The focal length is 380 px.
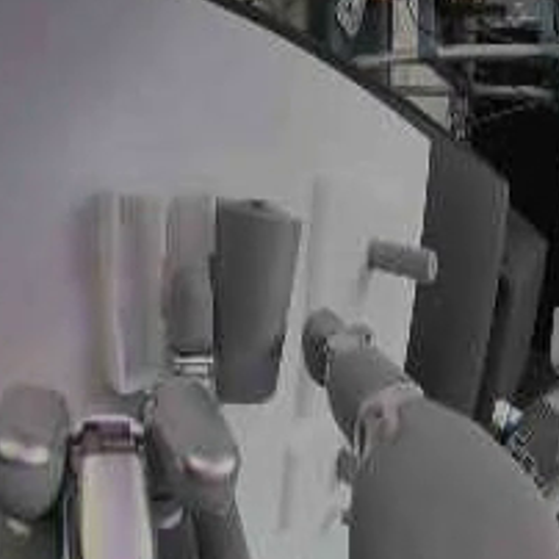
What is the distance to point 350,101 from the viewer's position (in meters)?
0.216

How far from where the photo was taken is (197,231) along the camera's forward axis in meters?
0.145

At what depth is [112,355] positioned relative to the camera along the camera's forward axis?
0.120 metres

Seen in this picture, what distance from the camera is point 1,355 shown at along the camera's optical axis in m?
0.095

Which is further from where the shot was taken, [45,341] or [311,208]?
[311,208]

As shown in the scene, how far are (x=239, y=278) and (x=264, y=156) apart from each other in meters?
0.060

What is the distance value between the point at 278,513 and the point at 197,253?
0.144m

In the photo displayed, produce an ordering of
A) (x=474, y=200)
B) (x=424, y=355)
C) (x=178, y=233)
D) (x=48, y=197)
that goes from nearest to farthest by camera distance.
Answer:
1. (x=48, y=197)
2. (x=178, y=233)
3. (x=424, y=355)
4. (x=474, y=200)

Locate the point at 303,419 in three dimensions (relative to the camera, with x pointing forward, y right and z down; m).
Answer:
(0.216, 0.015, 0.067)

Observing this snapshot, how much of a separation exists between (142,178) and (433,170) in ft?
0.914

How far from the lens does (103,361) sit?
0.122 metres

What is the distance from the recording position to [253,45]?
0.160 metres

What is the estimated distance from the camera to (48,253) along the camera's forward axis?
4.16 inches

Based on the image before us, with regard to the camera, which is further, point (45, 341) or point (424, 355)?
point (424, 355)

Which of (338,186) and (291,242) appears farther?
(338,186)

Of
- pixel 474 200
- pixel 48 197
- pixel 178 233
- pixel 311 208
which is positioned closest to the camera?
pixel 48 197

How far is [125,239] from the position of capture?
0.120 meters

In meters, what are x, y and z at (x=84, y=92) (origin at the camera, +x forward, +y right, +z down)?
(0.110, -0.062, -0.052)

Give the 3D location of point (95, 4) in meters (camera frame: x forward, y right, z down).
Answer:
(0.108, -0.059, -0.078)

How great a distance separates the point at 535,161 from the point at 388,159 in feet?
10.895

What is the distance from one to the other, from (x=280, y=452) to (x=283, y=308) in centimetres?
9.3

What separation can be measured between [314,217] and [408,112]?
0.144m

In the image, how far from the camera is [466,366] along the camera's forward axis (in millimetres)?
536
